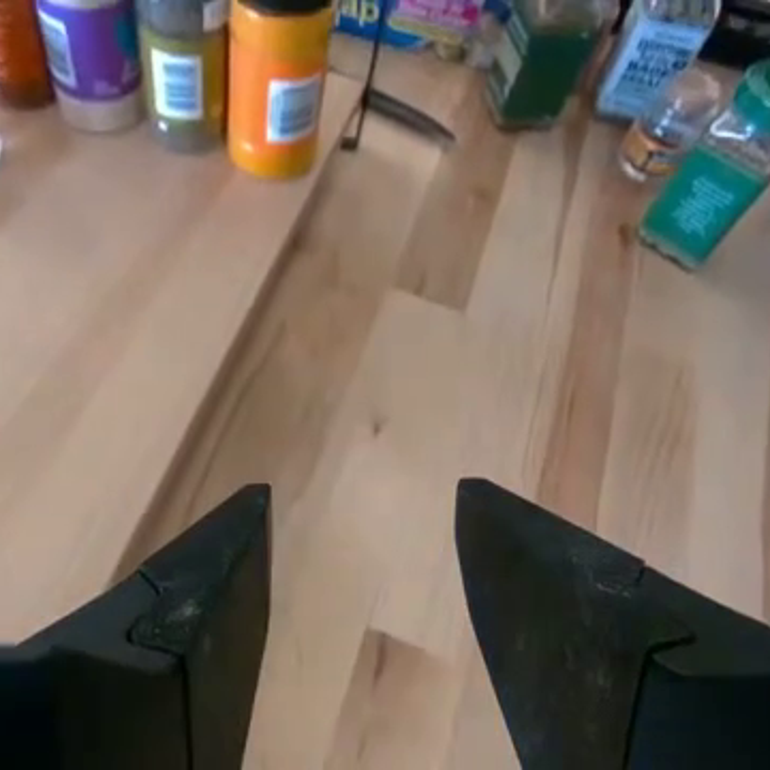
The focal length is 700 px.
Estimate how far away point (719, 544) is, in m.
0.324
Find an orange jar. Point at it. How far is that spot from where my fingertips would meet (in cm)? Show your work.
Where the fingertips would meet: at (357, 513), depth ≈ 11.0 cm
Orange jar: at (276, 45), depth ≈ 29.3 cm
Ahead = object depth - fingertip depth = 29.3 - 11.0 = 18.3 cm
Right of the fingertips ≈ -1.7 cm
Down from the fingertips ≈ -16.6 cm
Total distance = sqrt(ahead^2 + right^2 + down^2) = sqrt(18.3^2 + (-1.7)^2 + (-16.6)^2) = 24.8 cm
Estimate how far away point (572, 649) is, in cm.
6.9
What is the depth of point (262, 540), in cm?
8.8
